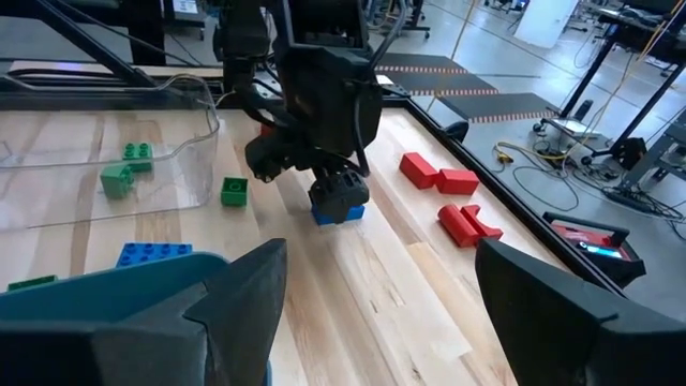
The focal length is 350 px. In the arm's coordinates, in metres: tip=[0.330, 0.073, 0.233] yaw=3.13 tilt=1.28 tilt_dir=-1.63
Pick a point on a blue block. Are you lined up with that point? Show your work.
Blue block: at (139, 252)
Where the gripper would land, going straight down: below the picture
Error right in the picture ≈ -0.190 m
Error up in the picture ≈ 0.163 m
Picture right, in the arm's axes = (cos(yaw), sin(yaw)) = (cos(3.13), sin(3.13)) = (-1.000, 0.012)
Picture up, in the arm's axes = (-sin(yaw), cos(yaw)) = (-0.012, -1.000)
Move = error right * picture right + error up * picture up = -0.190 * (-1.000, 0.012) + 0.163 * (-0.012, -1.000) = (0.188, -0.165) m
Target = tip + move = (0.330, 0.073) + (0.188, -0.165) = (0.518, -0.092) m
Distance to move = sqrt(0.188^2 + (-0.165)^2) = 0.250 m
Lined up (within 0.02 m)? 0.250 >= 0.02, so no
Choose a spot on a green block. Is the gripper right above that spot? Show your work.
Green block: at (234, 187)
Where the gripper would land, going straight down: below the picture
Error right in the picture ≈ -0.128 m
Error up in the picture ≈ 0.290 m
Picture right, in the arm's axes = (cos(yaw), sin(yaw)) = (cos(3.13), sin(3.13)) = (-1.000, 0.012)
Picture up, in the arm's axes = (-sin(yaw), cos(yaw)) = (-0.012, -1.000)
Move = error right * picture right + error up * picture up = -0.128 * (-1.000, 0.012) + 0.290 * (-0.012, -1.000) = (0.125, -0.292) m
Target = tip + move = (0.330, 0.073) + (0.125, -0.292) = (0.455, -0.219) m
Distance to move = sqrt(0.125^2 + (-0.292)^2) = 0.318 m
Lined up (within 0.02 m)? 0.318 >= 0.02, so no
